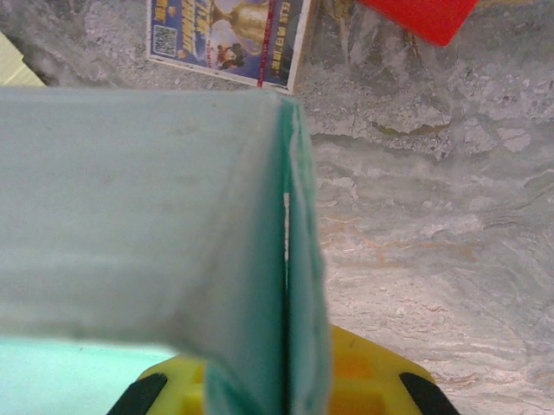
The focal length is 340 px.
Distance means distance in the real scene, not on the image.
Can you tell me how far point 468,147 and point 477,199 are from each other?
3.1 cm

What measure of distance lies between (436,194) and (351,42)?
0.098 metres

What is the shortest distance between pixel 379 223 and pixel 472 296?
0.255ft

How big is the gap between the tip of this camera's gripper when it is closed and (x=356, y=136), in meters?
0.135

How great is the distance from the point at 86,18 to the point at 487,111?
24.2cm

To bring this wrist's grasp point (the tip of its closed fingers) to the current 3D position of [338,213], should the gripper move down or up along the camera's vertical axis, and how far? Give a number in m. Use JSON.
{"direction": "up", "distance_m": 0.032}

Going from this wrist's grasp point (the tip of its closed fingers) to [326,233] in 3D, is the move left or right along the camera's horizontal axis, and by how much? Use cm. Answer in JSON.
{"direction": "right", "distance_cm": 3.2}

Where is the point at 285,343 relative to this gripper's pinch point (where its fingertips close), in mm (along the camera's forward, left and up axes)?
(-13, -1, 3)

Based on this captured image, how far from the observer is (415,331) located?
24.1cm

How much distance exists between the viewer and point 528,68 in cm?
16.0

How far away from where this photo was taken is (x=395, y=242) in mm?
217

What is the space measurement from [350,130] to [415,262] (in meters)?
0.096

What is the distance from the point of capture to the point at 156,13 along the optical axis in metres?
0.179

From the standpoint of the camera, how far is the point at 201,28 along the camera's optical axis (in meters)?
0.176

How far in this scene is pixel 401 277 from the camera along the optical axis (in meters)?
0.226

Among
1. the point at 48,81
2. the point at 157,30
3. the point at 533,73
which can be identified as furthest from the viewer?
the point at 48,81

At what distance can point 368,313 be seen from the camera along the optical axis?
0.245m

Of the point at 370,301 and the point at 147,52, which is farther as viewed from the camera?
the point at 370,301

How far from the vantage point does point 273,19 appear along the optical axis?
6.48 inches

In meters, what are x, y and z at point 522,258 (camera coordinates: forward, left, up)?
(0.198, -0.145, -0.030)

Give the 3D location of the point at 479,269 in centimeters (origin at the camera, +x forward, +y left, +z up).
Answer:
(20.8, -12.5, -3.8)

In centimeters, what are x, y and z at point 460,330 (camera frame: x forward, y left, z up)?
(23.0, -12.6, -8.5)

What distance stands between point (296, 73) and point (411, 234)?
0.120 m

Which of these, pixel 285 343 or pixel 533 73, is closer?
pixel 285 343

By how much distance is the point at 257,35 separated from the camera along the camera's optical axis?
0.170 m

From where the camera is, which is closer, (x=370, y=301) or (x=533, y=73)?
(x=533, y=73)

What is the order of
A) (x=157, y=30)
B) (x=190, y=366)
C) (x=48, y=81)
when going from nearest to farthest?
1. (x=190, y=366)
2. (x=157, y=30)
3. (x=48, y=81)
